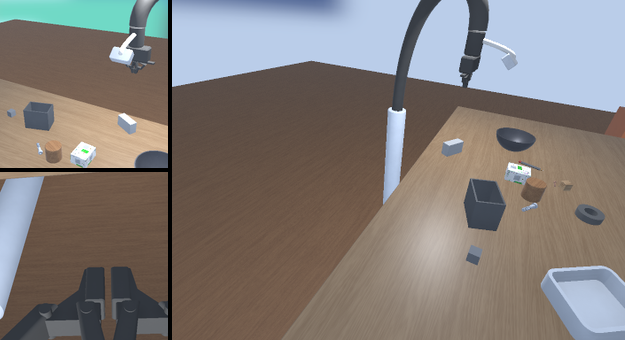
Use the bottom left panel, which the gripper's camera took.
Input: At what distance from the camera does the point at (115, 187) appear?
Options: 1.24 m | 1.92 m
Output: 1.24 m
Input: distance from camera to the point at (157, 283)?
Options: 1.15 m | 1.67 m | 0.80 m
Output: 1.67 m
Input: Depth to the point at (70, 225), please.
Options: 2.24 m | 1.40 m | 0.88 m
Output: 1.40 m
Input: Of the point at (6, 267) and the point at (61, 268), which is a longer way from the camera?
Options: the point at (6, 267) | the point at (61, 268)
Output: the point at (61, 268)
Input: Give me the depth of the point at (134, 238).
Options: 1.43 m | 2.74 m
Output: 1.43 m
